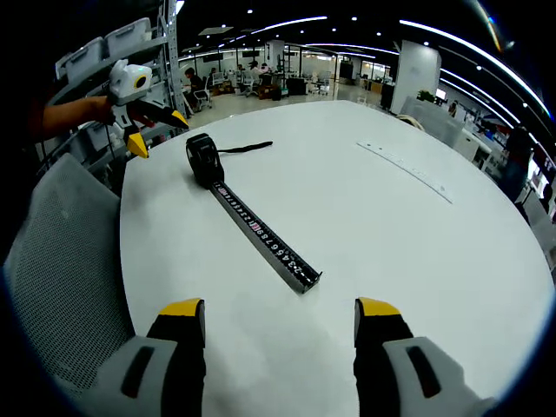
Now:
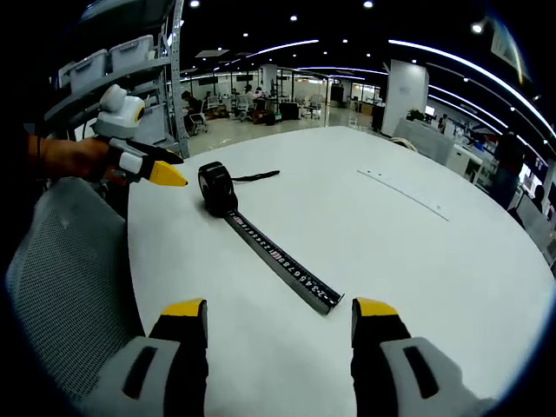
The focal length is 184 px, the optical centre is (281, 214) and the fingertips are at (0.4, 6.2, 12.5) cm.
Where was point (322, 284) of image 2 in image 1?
[301, 261]
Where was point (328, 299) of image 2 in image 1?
[305, 276]
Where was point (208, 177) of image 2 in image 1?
[194, 149]
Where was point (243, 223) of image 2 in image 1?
[227, 194]
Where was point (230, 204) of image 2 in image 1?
[216, 175]
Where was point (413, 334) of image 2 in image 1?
[416, 334]
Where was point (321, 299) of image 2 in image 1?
[298, 277]
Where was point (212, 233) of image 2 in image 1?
[197, 204]
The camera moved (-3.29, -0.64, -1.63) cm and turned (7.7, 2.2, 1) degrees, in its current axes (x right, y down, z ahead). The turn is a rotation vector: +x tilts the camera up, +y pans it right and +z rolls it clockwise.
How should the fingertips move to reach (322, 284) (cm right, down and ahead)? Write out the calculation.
Match in image 1: (301, 261)
Lens distortion: too large to triangulate
Depth ≈ 20.1 cm
Right of the camera ≈ 4.9 cm
Down from the camera ≈ 8.2 cm
From the fingertips = (right, down, depth) − fingertips = (4.9, 8.2, 20.1) − (0.4, 6.2, 12.5) = (4.5, 2.0, 7.6) cm
Between the fingers? no
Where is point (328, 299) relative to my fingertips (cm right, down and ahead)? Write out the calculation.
Match in image 1: (305, 276)
Lens distortion: too large to triangulate
Depth ≈ 18.6 cm
Right of the camera ≈ 5.3 cm
Down from the camera ≈ 9.5 cm
From the fingertips = (right, down, depth) − fingertips = (5.3, 9.5, 18.6) − (0.4, 6.2, 12.5) = (4.9, 3.3, 6.1) cm
Between the fingers? no
